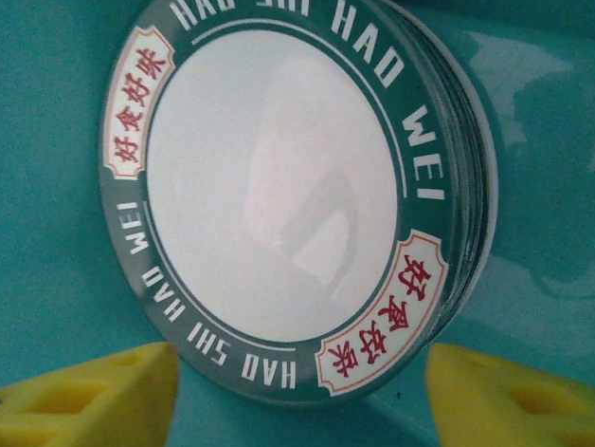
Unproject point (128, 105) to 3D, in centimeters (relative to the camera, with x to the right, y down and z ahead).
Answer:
(-8.1, -5.6, 17.6)

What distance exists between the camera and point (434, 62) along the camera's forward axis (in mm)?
113

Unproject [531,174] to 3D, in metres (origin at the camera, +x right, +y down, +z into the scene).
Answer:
(0.089, -0.019, 0.139)

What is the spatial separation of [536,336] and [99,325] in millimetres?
205

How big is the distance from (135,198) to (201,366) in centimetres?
9.3

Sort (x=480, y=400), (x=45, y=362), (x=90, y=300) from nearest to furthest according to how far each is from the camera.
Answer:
(x=480, y=400) → (x=45, y=362) → (x=90, y=300)

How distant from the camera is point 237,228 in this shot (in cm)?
17.3

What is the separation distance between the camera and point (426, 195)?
0.370 feet

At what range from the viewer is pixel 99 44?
16.6cm

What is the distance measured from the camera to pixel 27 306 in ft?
0.583

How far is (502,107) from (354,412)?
0.154m

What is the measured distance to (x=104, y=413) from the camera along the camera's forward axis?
0.062 meters

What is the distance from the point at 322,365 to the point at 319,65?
0.116m

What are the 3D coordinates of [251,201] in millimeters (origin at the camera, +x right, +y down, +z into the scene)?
(-21, -10, 166)

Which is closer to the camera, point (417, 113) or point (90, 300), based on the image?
point (417, 113)

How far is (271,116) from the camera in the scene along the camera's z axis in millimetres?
149

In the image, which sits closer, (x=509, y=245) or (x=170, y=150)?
(x=509, y=245)

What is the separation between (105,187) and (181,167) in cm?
4.6

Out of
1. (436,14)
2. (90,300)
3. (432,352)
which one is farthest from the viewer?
(90,300)

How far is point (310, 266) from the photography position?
0.509 ft

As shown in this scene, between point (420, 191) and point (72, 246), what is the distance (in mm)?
178

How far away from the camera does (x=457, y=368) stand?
7.7 cm

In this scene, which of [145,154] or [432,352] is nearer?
[432,352]
